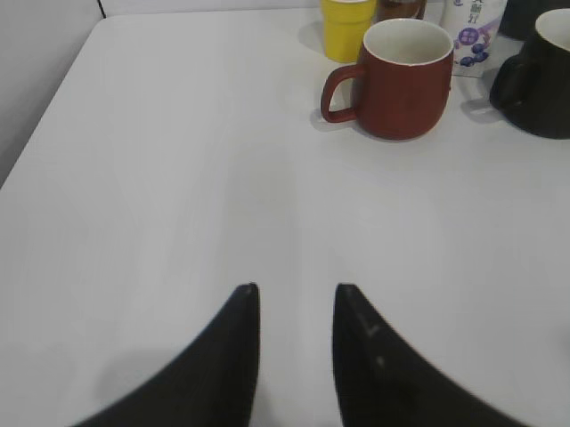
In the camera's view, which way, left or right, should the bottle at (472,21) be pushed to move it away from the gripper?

Right

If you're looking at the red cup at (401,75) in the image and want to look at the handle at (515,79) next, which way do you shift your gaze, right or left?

Right

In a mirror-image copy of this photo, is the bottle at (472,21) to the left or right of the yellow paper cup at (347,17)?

Left

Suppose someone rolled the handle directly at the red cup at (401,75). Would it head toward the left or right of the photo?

Left

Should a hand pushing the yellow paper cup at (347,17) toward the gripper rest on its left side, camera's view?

No

